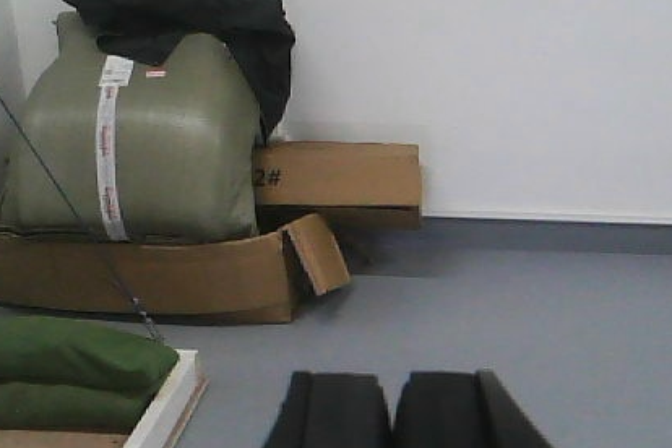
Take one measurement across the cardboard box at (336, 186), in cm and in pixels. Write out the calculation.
Physical span ≈ 23.6 cm
Edge pixels: (336, 224), (338, 143)
Apparent span = √((338 − 336)² + (224 − 143)²) = 81 px
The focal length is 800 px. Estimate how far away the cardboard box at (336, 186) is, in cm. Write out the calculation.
Distance = focal length × physical span / apparent span = 800 × 23.6 / 81 = 233.1 cm
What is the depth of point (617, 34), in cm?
224.6
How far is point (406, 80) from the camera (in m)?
2.343
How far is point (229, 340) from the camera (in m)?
1.961
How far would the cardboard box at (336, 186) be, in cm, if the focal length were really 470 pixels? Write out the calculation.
Distance = focal length × physical span / apparent span = 470 × 23.6 / 81 = 136.9 cm
